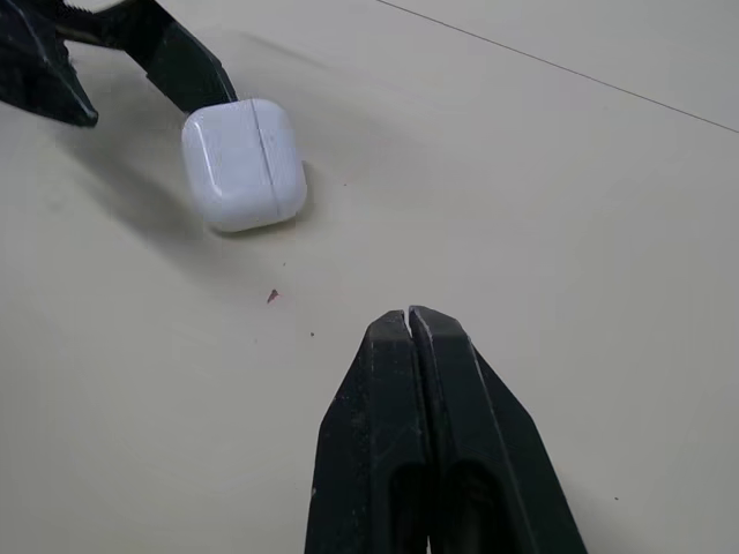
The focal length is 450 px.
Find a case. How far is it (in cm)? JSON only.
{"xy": [244, 165], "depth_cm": 18.1}
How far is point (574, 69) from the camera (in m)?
0.277
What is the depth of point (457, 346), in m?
0.074
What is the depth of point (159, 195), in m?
0.205
